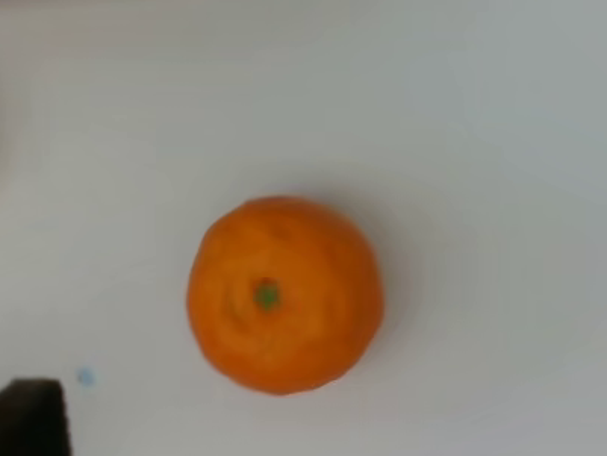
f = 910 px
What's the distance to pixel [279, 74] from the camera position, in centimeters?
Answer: About 37.8 centimeters from the camera.
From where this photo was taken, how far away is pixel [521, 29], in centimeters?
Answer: Looks like 36.7 centimeters.
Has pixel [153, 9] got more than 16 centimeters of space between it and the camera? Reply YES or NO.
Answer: YES
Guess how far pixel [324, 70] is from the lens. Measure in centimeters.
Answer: Close to 37.6 centimeters.
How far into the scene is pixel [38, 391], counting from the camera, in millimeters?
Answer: I'd estimate 120 millimeters.
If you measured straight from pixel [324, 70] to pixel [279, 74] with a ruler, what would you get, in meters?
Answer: The distance is about 0.019 meters.
